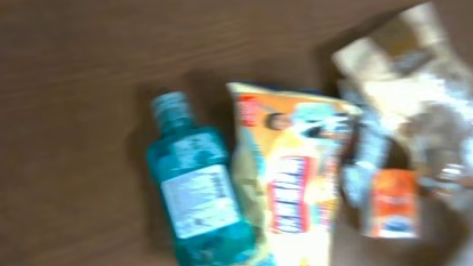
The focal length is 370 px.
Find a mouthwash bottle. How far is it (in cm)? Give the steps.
Location: (186, 155)
Edges: (161, 192), (226, 172)
Apparent size = √((226 - 161)² + (192 - 172)²) = 68 px
Real size ≈ 6.3 cm
Depth = focal length · real size / apparent size = 370 · 6.3 / 68 = 34.3 cm
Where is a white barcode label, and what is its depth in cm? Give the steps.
Location: (197, 193)
Edges: (169, 210), (232, 192)
Apparent size = √((232 - 169)² + (210 - 192)²) = 66 px
Real size ≈ 6.2 cm
Depth = focal length · real size / apparent size = 370 · 6.2 / 66 = 34.8 cm
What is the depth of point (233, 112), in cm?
39.8
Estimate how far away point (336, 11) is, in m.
0.429
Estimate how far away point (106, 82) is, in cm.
36.9
